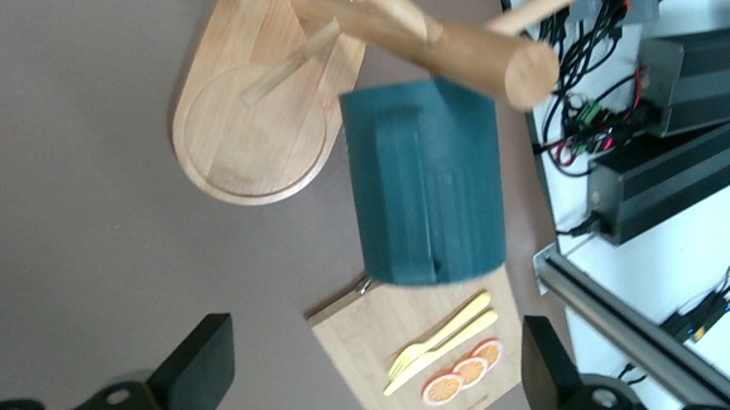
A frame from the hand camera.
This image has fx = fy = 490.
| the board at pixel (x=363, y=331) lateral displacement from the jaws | 0.042 metres to the left |
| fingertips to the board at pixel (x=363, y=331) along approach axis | 0.378 metres |
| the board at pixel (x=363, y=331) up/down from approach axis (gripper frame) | 0.167 metres down |
